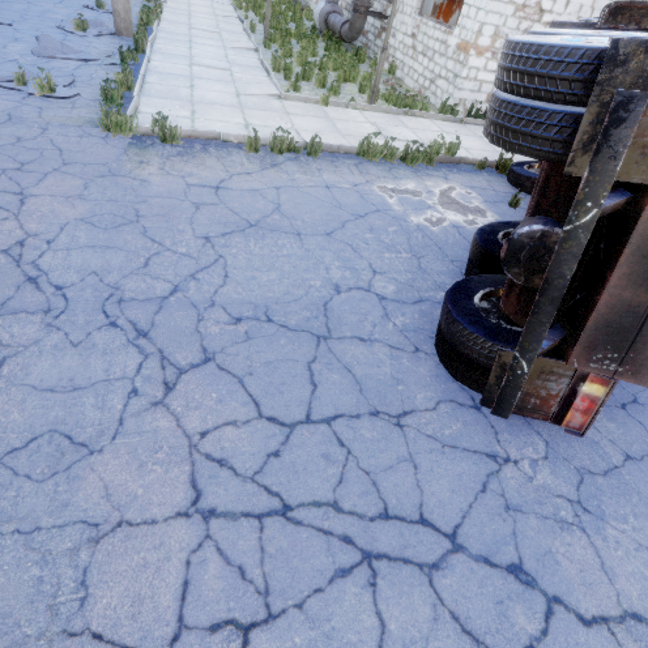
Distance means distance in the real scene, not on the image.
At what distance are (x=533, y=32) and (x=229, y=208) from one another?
152 inches

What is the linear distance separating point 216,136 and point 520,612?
7634 millimetres

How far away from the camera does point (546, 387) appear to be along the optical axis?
11.4ft

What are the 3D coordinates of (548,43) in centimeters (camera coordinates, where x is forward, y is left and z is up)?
(243, -130, 162)

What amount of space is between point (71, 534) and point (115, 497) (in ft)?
0.97

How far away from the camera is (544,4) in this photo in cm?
1034

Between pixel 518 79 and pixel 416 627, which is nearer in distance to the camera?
pixel 416 627

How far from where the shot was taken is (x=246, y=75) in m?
11.1

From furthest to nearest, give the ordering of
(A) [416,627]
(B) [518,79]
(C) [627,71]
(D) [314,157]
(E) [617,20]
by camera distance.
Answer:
(D) [314,157], (E) [617,20], (B) [518,79], (A) [416,627], (C) [627,71]

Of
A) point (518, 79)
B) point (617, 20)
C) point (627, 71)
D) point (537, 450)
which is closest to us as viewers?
point (627, 71)

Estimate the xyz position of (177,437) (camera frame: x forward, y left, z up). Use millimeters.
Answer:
(3055, 1074, -827)

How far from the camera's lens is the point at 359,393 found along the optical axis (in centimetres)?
367

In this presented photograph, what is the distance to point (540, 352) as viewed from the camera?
3.14 m

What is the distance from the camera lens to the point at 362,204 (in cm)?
652

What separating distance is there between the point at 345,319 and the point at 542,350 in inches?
74.8

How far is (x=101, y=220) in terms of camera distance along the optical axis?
16.2ft

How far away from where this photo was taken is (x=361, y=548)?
270 cm

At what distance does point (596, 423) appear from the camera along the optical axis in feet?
12.8

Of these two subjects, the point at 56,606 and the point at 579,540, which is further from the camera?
the point at 579,540

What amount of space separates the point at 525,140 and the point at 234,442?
2.88m

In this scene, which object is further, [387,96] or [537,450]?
[387,96]

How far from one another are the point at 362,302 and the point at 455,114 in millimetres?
9057

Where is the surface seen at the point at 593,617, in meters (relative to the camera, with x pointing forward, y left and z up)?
(2.64, -1.71, -1.86)
